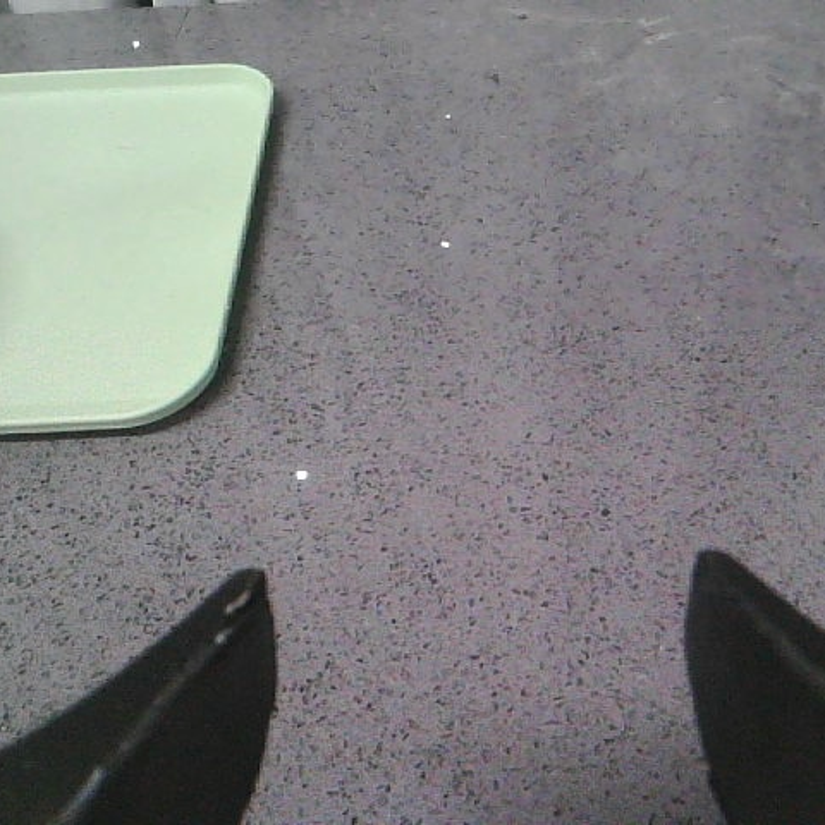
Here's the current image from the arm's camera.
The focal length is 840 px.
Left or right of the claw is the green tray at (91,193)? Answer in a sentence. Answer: Horizontally, the green tray at (91,193) is offset from the gripper to the left.
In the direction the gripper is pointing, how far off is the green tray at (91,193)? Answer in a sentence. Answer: Along the tool axis, the green tray at (91,193) sits beyond the tool tip by 35.0 cm.
